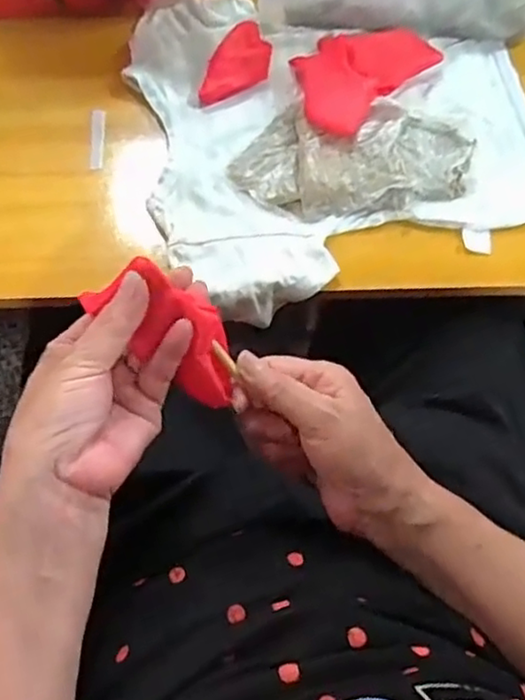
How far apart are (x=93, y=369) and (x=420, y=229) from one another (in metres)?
0.292

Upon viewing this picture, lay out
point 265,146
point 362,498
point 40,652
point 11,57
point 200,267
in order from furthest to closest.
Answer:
point 11,57 → point 265,146 → point 200,267 → point 362,498 → point 40,652

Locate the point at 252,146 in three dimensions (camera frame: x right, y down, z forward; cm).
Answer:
(-0.8, -16.2, 51.6)

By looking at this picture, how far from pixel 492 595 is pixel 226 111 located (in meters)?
0.400

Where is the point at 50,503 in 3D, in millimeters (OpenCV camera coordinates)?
(-102, 74, 311)

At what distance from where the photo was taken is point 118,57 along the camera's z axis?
0.591 m

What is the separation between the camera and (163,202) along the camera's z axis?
1.583ft

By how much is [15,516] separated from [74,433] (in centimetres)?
4.7

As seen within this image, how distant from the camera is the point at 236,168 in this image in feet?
1.659

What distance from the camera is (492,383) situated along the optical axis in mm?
487

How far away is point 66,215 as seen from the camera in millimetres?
484

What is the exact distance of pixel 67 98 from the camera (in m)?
0.578

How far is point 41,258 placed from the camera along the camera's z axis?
0.473 m

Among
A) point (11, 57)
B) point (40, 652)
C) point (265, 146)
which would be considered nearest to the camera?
point (40, 652)

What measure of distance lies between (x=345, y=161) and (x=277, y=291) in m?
0.119

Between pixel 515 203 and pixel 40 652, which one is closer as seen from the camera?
pixel 40 652

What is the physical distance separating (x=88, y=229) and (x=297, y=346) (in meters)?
0.180

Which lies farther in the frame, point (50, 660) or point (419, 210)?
point (419, 210)

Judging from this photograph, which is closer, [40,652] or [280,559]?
[40,652]

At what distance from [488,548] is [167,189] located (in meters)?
0.327

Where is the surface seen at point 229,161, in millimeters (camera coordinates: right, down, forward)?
(-26, -148, 508)

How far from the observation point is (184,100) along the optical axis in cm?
53.2

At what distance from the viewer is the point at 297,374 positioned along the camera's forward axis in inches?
14.72
